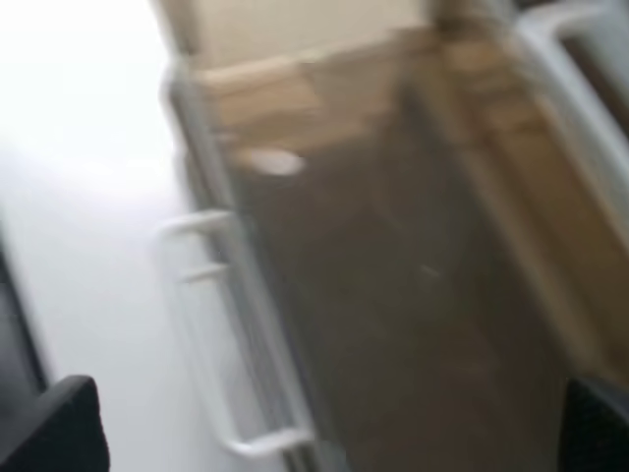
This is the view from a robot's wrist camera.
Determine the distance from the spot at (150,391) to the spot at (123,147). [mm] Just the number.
166
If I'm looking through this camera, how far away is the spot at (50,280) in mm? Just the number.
384
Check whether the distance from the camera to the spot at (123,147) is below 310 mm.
No
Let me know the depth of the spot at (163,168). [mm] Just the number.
414
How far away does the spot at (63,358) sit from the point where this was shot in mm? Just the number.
372
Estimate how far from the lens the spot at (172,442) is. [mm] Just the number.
367
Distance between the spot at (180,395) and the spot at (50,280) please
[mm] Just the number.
110
